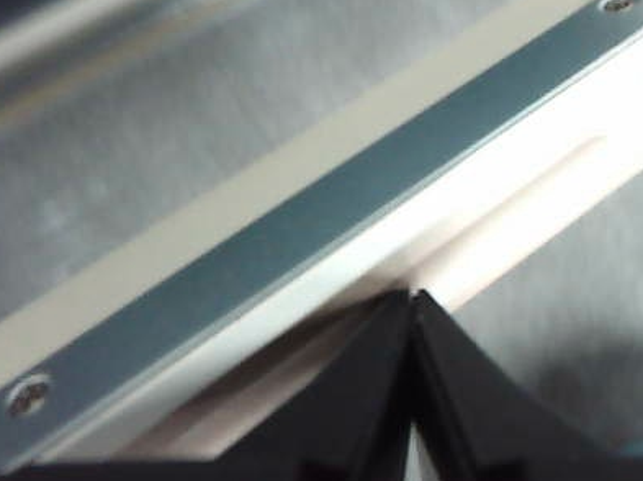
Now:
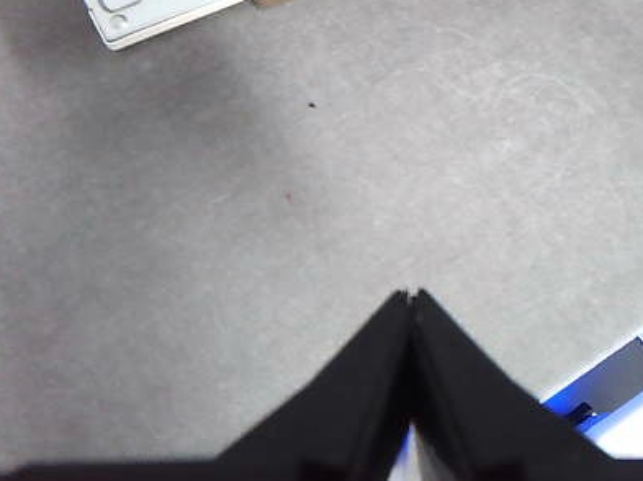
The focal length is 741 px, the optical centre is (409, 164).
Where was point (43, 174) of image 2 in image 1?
out of view
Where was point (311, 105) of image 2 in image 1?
out of view
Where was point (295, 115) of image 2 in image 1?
out of view
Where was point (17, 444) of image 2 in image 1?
out of view
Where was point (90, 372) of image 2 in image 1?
out of view
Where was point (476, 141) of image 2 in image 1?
out of view
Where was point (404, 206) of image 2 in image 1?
out of view
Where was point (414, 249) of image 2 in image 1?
out of view
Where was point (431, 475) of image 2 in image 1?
on the gripper
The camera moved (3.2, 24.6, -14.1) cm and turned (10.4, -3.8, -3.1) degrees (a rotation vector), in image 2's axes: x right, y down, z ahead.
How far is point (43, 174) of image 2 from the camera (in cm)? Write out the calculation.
In image 1: out of view, so can't triangulate
Estimated depth ≈ 34.8 cm
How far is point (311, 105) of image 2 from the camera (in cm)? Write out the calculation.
In image 1: out of view, so can't triangulate
Estimated depth ≈ 38.4 cm
